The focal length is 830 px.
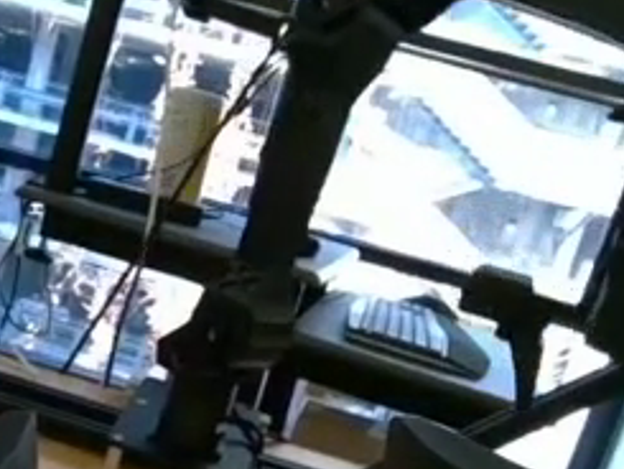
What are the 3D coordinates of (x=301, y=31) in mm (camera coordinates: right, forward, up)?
(-11, 632, 148)

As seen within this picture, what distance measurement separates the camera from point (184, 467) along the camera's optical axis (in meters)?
0.65

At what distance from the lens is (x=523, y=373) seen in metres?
0.55

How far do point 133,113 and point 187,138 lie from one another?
1711mm

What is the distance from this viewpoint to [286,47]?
0.64m

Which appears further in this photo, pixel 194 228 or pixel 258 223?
pixel 194 228

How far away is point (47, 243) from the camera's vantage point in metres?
1.17

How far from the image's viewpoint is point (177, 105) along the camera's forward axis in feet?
4.92

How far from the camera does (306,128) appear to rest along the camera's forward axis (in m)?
0.64

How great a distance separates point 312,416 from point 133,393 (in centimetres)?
44.0

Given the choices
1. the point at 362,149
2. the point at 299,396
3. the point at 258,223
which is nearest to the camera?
the point at 258,223

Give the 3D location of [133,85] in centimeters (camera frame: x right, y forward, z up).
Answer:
(-66.9, 306.4, 55.8)

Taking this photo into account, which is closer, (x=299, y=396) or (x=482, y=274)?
(x=482, y=274)

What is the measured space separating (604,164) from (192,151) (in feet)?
7.83

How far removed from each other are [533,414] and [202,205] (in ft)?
2.65

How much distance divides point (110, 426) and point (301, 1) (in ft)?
1.25

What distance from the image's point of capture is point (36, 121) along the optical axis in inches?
128.91

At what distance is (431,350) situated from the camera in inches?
46.27

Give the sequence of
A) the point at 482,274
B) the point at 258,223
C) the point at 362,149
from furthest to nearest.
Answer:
the point at 362,149 → the point at 258,223 → the point at 482,274

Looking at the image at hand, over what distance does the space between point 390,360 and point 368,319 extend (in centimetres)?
16.9

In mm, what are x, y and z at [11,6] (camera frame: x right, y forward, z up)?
(-1218, 3258, 935)

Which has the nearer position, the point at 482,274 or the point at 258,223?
the point at 482,274

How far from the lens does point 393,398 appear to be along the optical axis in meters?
1.08
